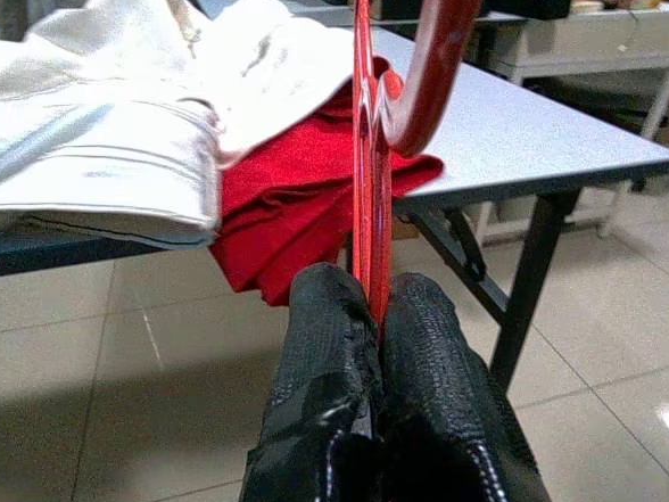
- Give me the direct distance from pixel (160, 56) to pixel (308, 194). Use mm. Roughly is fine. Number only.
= 216
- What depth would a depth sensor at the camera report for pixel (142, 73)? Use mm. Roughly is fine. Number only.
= 398
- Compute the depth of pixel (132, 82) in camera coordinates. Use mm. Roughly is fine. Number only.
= 389
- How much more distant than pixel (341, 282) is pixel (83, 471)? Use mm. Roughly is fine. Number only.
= 789
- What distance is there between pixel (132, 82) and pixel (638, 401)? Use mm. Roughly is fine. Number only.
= 1105
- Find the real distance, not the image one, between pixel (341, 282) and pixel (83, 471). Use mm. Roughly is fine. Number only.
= 1009
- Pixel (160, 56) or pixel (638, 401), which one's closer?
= pixel (160, 56)
